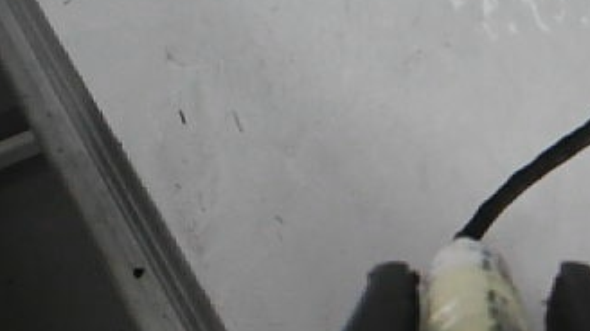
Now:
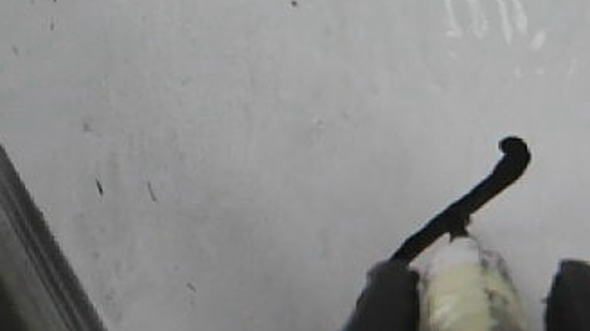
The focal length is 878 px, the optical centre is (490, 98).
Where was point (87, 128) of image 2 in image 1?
[169, 57]
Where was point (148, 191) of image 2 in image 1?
[233, 121]
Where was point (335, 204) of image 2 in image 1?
[434, 136]
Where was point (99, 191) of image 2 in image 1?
[182, 121]
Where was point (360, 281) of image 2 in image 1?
[461, 216]
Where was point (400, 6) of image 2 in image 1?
out of view
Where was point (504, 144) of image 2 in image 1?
out of view
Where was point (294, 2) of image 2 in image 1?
out of view
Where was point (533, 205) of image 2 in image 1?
out of view
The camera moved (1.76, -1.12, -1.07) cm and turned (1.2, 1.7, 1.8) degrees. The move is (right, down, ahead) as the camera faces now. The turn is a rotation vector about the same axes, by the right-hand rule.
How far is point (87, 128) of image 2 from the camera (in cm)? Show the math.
In image 1: (169, 57)
Lens distortion: small
Without the rotation = (169, 57) rotated by (-1.2, -1.7, -1.8) degrees = (138, 86)
Shift in x = 138 - 87 = 51 px
Pixels from centre = 138 - 490 = -352 px
Depth = (focal length * move right - pixels from centre * move ahead) / shift = (878 * 1.76 - (-352) * (-1.07)) / 51 = (1545.28 - 376.64) / 51 = 1168.64 / 51 = 22.9 cm
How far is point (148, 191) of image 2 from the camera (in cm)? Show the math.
In image 1: (233, 121)
Lens distortion: small
Without the rotation = (233, 121) rotated by (-1.2, -1.7, -1.8) degrees = (205, 148)
Shift in x = 205 - 148 = 57 px
Pixels from centre = 205 - 490 = -285 px
Depth = (focal length * move right - pixels from centre * move ahead) / shift = (878 * 1.76 - (-285) * (-1.07)) / 57 = (1545.28 - 304.95) / 57 = 1240.33 / 57 = 21.8 cm
